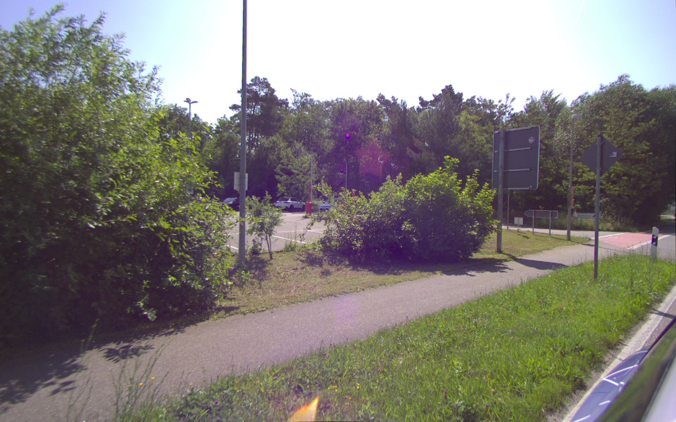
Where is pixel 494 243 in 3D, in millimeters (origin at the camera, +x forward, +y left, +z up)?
(15087, -6959, -1511)

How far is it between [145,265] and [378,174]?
115ft

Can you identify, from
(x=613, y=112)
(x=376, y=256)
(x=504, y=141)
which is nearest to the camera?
(x=376, y=256)

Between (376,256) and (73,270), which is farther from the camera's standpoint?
(376,256)

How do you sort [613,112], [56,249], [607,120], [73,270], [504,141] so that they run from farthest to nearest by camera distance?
[607,120] > [613,112] > [504,141] > [56,249] > [73,270]

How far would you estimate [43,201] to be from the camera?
4.03m

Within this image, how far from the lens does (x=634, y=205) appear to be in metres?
30.4

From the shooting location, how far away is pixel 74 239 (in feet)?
14.4

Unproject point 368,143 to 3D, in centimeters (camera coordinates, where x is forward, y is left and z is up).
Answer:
(4050, -400, 709)

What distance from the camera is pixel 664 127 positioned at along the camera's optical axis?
32.5 metres

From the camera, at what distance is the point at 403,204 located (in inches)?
462

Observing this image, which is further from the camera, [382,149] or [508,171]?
[382,149]

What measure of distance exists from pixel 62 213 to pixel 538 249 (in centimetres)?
1448

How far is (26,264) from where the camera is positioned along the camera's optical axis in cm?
422

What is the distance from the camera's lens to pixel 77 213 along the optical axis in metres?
4.31

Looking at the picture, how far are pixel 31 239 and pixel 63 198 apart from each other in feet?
2.77

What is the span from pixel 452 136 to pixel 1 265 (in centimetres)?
3568

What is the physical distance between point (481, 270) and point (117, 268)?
820 cm

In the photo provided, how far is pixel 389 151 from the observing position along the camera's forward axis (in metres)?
39.7

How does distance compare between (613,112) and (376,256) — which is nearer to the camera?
(376,256)

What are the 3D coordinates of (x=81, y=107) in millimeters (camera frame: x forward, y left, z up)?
(4336, 3126, 1196)

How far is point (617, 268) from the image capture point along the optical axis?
8177 millimetres

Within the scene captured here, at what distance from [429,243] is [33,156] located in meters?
9.73
